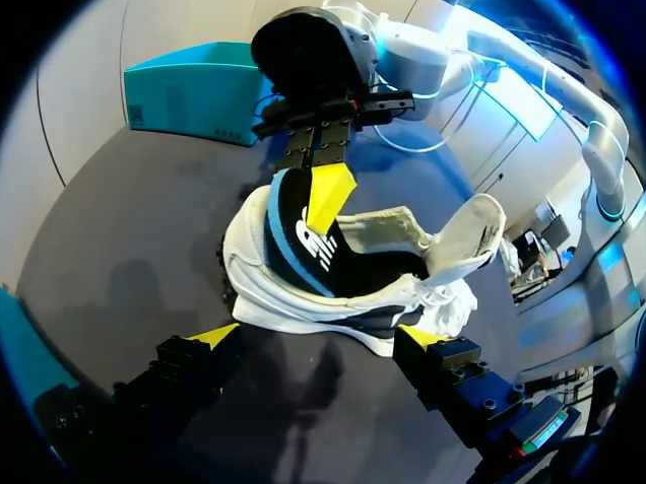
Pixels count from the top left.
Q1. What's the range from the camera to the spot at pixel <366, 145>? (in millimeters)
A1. 447 millimeters, roughly.

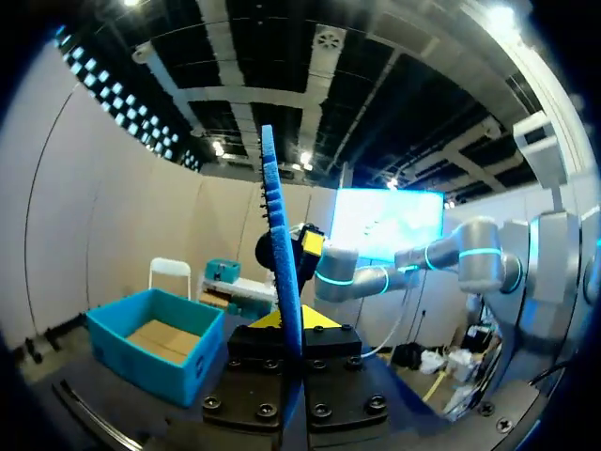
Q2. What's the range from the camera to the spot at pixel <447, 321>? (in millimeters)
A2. 1920 millimeters, roughly.

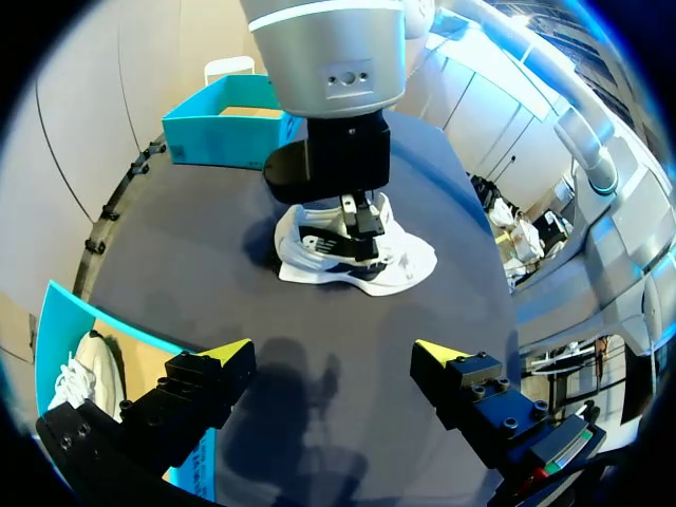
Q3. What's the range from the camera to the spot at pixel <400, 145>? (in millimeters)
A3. 686 millimeters, roughly.

